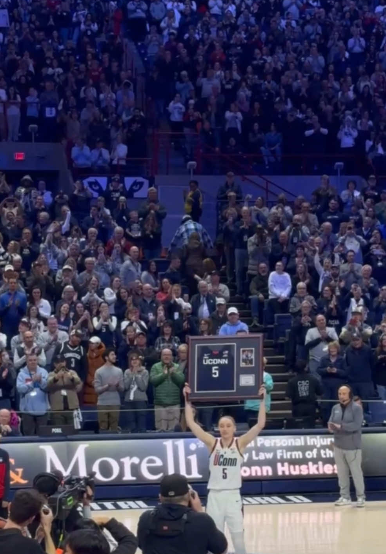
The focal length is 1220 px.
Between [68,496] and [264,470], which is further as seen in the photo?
[264,470]

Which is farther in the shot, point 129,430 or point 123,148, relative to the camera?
point 123,148

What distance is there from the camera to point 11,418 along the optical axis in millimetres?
19214

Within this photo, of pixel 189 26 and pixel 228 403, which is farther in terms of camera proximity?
pixel 189 26

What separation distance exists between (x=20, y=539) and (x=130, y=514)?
1074 cm

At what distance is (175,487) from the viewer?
7.65m

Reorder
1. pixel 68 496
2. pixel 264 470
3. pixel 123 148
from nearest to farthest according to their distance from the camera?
1. pixel 68 496
2. pixel 264 470
3. pixel 123 148

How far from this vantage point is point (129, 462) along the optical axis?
19.3 m

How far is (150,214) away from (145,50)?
9.01 m

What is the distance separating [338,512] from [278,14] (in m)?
19.8

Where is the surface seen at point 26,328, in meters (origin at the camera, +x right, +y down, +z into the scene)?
(-2.81, 0.86, 20.46)

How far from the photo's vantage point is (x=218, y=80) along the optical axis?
31.1 m

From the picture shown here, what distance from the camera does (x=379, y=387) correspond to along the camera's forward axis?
71.7 feet

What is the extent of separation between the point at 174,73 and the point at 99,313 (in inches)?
450

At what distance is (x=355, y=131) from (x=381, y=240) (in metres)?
6.11

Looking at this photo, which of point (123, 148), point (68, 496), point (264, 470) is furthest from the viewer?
point (123, 148)

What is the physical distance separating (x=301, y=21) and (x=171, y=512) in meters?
28.7

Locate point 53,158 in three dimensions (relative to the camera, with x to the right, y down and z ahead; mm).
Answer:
(-3396, -2872, 29569)

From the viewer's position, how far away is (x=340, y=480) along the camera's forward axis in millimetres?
18791

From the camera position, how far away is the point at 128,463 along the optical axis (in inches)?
760

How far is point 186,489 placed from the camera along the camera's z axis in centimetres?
770

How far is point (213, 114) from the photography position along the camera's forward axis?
3069 centimetres

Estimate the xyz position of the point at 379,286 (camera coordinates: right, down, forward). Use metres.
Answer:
(3.91, 0.20, 25.49)
